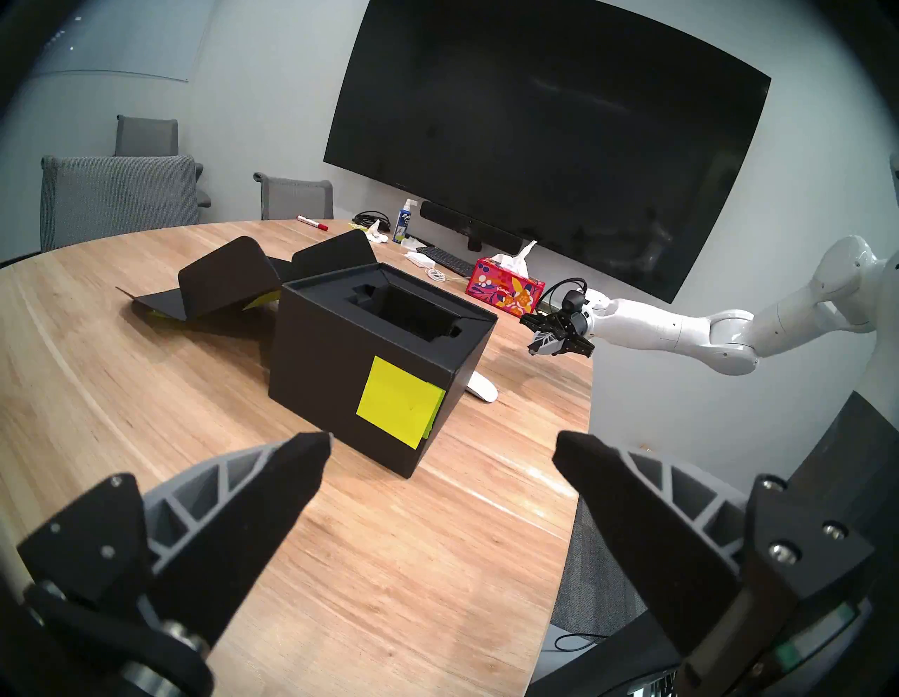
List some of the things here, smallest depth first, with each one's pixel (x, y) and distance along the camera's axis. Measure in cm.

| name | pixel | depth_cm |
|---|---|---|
| black cardboard box | [333, 329] | 34.6 |
| white computer mouse | [478, 384] | 60.1 |
| red tissue box | [496, 286] | 108.8 |
| large black television | [616, 140] | 113.7 |
| gray office chair | [282, 198] | 120.1 |
| black keyboard | [464, 269] | 139.9 |
| blue spray bottle | [404, 216] | 142.5 |
| black soundbar | [477, 232] | 142.5 |
| gray office chair | [136, 136] | 163.9 |

